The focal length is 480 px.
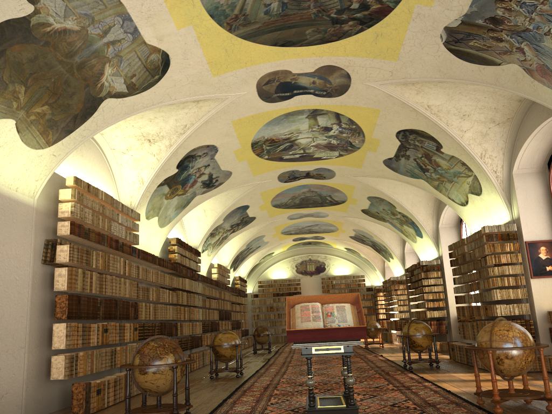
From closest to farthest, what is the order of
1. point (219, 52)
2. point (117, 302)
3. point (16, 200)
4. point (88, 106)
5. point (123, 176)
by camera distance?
1. point (16, 200)
2. point (88, 106)
3. point (219, 52)
4. point (117, 302)
5. point (123, 176)

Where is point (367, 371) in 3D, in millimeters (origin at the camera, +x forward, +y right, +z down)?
(13830, 2659, 4489)

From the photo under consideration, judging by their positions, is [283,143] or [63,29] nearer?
[63,29]

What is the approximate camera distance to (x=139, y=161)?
534 inches

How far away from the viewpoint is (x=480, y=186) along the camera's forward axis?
14.2 meters

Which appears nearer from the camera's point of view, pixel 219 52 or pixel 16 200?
pixel 16 200

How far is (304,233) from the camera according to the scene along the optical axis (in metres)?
33.2

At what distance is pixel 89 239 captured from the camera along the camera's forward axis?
10.6 metres

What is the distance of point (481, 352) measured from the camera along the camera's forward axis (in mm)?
7815

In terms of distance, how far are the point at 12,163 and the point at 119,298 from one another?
19.7 feet

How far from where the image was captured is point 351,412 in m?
7.41

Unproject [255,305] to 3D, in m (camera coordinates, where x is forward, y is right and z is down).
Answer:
(38.42, -1.67, 7.18)

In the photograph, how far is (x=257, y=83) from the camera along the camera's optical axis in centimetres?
1197

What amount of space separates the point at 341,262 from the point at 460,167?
24.9m

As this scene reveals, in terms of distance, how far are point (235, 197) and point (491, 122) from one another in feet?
36.0

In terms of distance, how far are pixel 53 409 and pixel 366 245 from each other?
2532 centimetres

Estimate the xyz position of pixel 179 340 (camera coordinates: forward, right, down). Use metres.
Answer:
(16.98, -3.44, 4.42)

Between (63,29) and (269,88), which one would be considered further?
(269,88)

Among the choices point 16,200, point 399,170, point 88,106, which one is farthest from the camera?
point 399,170

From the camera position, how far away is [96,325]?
1058 cm

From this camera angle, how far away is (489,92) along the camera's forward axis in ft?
38.4

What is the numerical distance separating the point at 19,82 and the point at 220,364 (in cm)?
1457

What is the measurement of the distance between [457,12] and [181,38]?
523 cm
